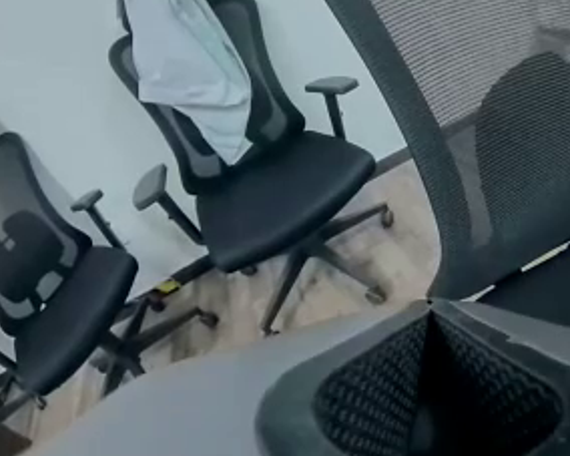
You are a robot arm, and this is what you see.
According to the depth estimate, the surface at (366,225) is 1.220 meters from the camera.
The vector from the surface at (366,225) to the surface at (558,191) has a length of 0.987 meters.
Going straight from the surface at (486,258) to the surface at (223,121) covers 0.924 meters.
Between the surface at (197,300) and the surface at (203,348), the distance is 0.273 meters.
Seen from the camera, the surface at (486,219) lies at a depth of 0.255 meters.
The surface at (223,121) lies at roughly 1.009 meters from the camera.
